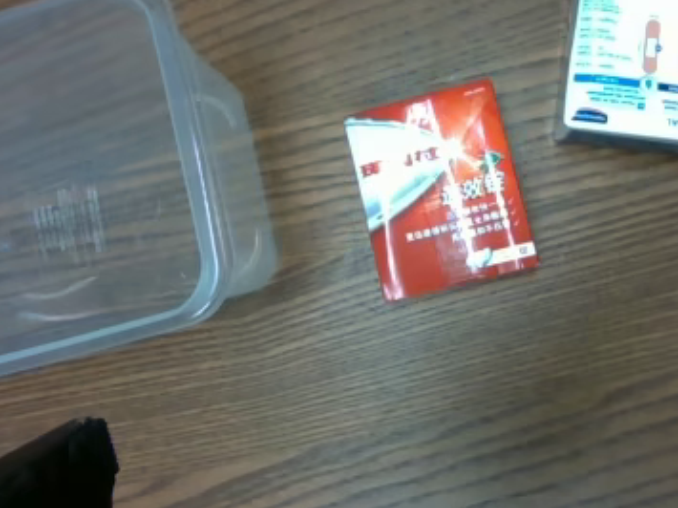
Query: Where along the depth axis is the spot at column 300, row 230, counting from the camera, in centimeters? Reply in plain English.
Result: Approximately 31.9 cm.
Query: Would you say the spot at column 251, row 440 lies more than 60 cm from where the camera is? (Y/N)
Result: N
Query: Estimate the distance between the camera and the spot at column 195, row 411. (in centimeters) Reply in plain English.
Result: That's 33.1 cm.
